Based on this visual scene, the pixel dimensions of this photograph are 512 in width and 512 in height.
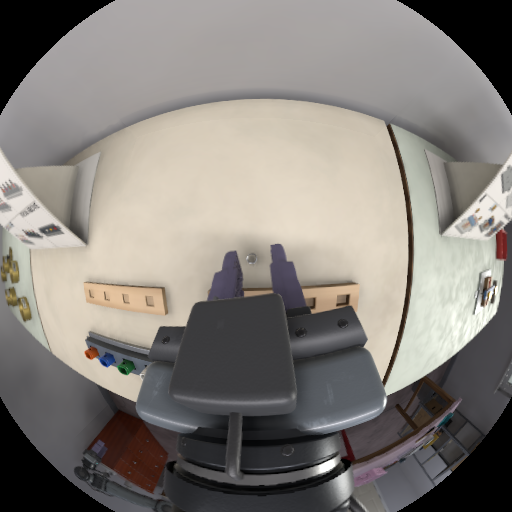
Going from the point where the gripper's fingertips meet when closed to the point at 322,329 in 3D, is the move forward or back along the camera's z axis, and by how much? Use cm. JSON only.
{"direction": "back", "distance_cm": 9.6}

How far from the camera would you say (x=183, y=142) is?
0.700ft

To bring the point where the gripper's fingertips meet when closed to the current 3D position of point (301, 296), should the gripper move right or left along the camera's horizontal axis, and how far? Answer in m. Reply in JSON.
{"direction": "right", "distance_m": 0.025}

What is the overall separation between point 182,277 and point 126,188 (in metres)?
0.178

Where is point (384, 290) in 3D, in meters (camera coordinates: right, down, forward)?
(0.203, 0.055, 0.223)

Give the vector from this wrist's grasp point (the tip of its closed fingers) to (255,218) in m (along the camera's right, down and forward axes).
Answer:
(-0.001, -0.052, 0.061)

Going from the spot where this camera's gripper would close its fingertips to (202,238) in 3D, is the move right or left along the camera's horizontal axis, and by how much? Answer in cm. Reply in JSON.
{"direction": "left", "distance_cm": 7.0}

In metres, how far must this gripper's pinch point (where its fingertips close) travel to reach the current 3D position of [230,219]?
0.086

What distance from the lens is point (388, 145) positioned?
0.686 ft

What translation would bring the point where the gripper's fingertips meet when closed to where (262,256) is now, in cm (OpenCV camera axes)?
(0.8, -0.4, 6.4)

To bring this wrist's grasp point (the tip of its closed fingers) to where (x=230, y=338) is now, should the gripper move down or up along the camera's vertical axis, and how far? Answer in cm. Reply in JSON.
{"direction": "down", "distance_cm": 1.8}

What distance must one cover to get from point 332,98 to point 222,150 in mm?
228

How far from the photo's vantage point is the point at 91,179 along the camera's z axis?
21.3cm

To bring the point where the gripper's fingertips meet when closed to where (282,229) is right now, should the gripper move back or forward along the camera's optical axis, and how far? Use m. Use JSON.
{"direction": "forward", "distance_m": 0.062}

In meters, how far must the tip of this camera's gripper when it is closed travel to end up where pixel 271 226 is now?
0.077

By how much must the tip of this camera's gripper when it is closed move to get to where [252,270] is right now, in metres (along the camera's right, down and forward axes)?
(-0.005, 0.014, 0.065)

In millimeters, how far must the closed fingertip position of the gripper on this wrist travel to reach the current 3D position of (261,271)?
67

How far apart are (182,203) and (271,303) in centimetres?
21.6

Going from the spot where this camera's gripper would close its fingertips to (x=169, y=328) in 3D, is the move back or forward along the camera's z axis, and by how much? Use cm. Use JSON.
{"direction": "back", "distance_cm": 8.3}

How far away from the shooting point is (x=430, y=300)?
22.4cm
